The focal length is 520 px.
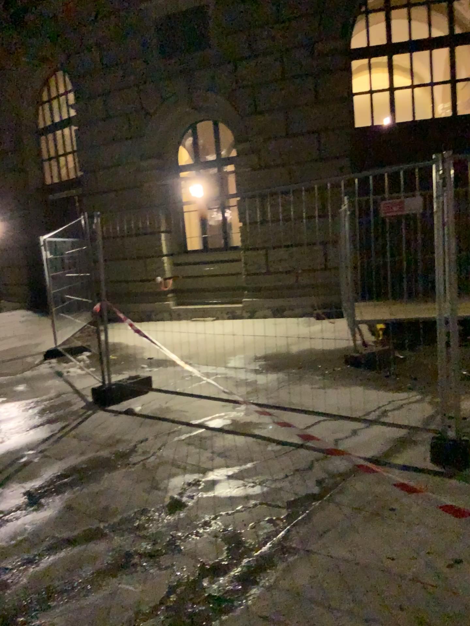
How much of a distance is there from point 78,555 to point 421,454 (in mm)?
2086

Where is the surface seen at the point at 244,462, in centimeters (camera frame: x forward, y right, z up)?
(359, 7, -108)

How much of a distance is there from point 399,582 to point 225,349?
2.56m

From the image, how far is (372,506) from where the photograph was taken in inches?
112

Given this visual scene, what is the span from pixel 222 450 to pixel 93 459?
3.13ft

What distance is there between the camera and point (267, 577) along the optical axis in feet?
7.66

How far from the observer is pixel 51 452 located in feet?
13.2

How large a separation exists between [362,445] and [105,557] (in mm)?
1873

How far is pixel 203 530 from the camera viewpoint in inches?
108

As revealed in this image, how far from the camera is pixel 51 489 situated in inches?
133

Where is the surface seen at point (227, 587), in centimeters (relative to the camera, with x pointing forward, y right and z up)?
(229, -3, -123)

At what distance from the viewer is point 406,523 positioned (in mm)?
2641

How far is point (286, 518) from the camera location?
2.81m

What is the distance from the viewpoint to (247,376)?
442 centimetres

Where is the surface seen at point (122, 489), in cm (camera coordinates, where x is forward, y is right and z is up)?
(331, -71, -116)

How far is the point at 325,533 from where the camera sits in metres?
2.63
